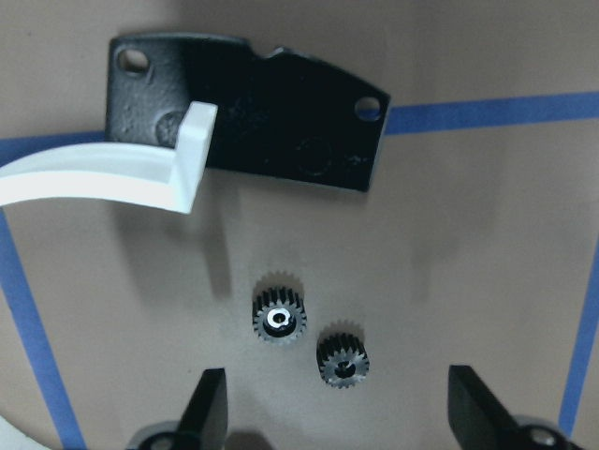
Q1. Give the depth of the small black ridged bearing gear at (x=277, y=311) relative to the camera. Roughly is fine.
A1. 19 cm

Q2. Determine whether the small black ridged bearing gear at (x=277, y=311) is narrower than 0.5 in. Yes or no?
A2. no

